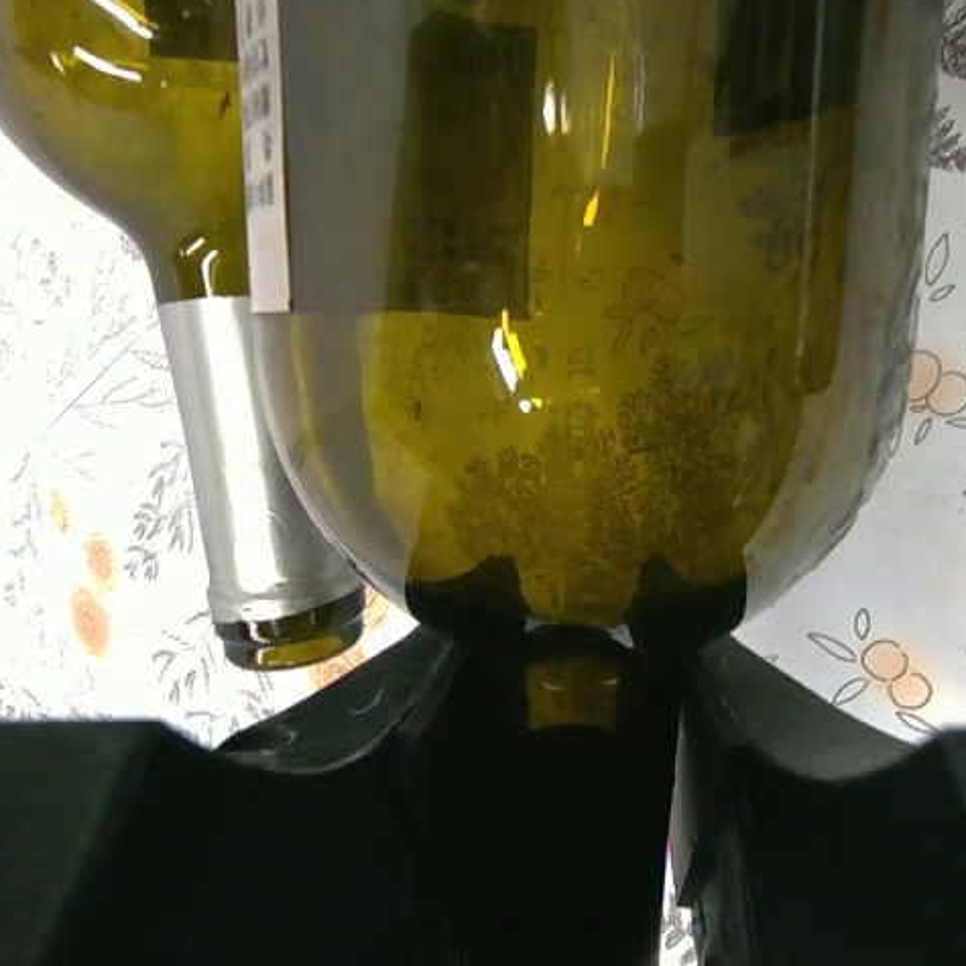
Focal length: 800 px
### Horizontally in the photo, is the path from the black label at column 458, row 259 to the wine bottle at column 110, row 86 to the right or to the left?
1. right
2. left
2.

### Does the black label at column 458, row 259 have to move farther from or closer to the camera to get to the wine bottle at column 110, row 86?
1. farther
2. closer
1.

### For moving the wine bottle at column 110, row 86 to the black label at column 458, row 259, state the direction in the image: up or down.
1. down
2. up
1.

